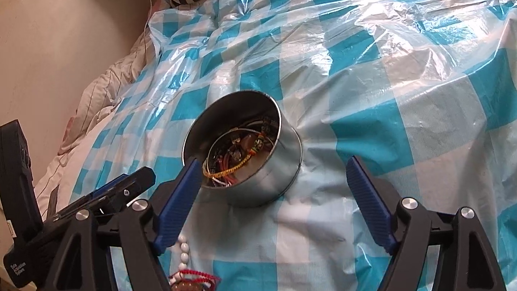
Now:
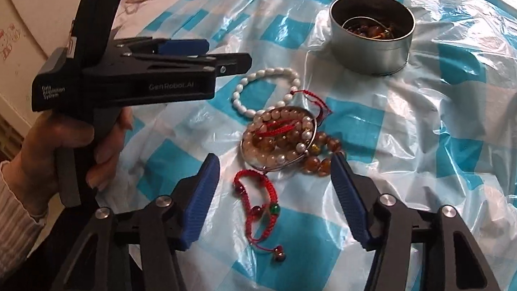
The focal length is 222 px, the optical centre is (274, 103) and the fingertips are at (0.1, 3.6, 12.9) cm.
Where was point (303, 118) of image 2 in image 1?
out of view
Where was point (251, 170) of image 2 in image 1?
out of view
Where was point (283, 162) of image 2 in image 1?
out of view
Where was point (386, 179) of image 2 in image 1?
out of view
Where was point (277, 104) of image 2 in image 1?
[176, 275]
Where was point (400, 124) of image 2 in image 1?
[299, 274]
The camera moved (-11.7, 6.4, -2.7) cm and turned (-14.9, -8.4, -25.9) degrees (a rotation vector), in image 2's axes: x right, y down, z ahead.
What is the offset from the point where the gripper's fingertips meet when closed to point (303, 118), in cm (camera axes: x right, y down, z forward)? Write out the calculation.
In image 1: out of view, so can't triangulate
Estimated depth ≈ 18.5 cm
Right of the camera = (x - centre x) * depth / focal length = (303 - 274) * 18.5 / 222 = 2.4 cm
Down from the camera = (y - centre y) * depth / focal length = (118 - 103) * 18.5 / 222 = 1.2 cm
From the fingertips = (right, down, depth) - fingertips = (2.4, 1.2, 18.5) - (0.1, 3.6, 12.9) = (2.3, -2.4, 5.6) cm
Between the fingers? no
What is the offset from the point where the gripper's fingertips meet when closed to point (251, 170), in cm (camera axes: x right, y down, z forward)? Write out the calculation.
In image 1: out of view, so can't triangulate
Estimated depth ≈ 16.0 cm
Right of the camera ≈ -1.7 cm
Down from the camera ≈ 5.1 cm
From the fingertips = (right, down, depth) - fingertips = (-1.7, 5.1, 16.0) - (0.1, 3.6, 12.9) = (-1.8, 1.5, 3.1) cm
Between the fingers? no
